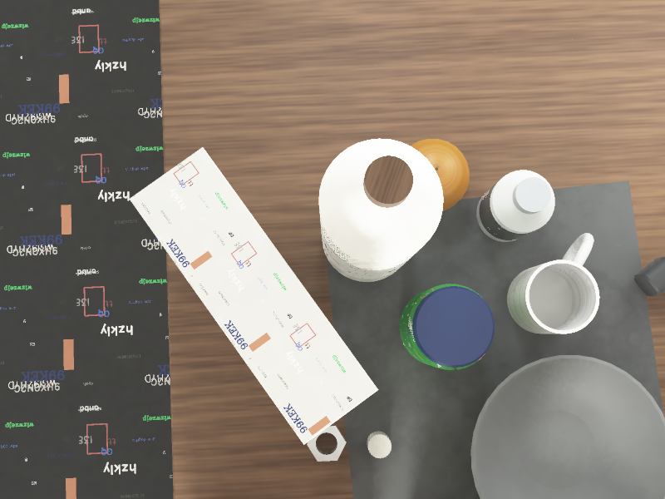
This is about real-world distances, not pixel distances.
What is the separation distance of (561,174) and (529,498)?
314mm

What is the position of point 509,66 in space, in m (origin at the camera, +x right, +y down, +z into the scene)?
(0.178, -0.183, 0.838)

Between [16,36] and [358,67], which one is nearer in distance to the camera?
[358,67]

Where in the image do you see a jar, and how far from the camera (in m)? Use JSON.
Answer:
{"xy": [447, 327], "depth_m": 0.695}

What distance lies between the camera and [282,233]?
0.821 meters

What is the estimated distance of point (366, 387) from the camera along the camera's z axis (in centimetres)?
53.4

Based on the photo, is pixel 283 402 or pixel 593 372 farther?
pixel 593 372

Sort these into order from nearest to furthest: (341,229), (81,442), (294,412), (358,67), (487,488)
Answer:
(294,412)
(341,229)
(487,488)
(358,67)
(81,442)

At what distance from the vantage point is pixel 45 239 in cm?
176.8

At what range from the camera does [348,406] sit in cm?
53.3

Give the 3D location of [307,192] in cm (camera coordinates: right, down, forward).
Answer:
(-2.5, -5.6, 82.5)

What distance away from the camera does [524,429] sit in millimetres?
799

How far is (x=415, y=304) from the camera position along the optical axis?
716 millimetres

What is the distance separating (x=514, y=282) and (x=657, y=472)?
214 millimetres

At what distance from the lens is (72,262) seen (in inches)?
69.44

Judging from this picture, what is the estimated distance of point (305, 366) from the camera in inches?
21.06

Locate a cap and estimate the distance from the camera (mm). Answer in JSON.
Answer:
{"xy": [379, 444], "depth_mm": 776}

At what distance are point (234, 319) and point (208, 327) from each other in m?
0.282

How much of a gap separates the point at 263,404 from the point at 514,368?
245 mm
